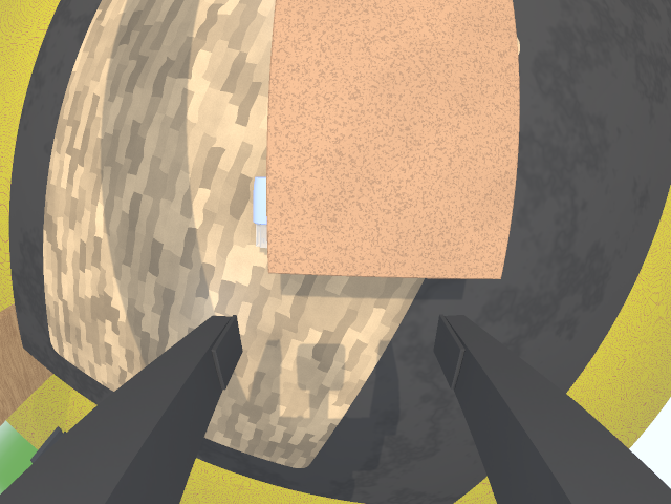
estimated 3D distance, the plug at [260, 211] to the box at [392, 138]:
89mm.
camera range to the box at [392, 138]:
131mm.
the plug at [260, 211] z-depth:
176mm.
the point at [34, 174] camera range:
179mm.
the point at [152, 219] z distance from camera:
191mm.
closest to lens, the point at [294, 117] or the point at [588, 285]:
The point at [294, 117].
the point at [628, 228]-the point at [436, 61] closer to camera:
The point at [436, 61].
